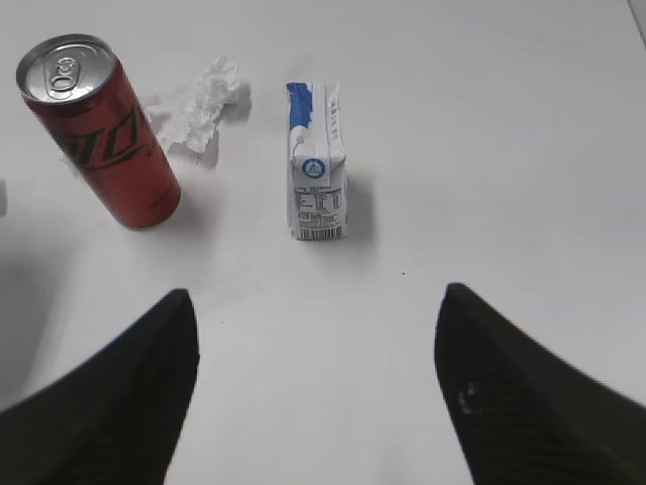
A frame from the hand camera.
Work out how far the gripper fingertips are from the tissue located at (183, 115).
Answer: About 34.8 centimetres.
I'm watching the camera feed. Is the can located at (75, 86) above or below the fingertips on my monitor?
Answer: Above.
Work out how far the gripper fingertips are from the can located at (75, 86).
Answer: About 22.3 centimetres.
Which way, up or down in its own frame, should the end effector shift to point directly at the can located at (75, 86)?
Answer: Up.
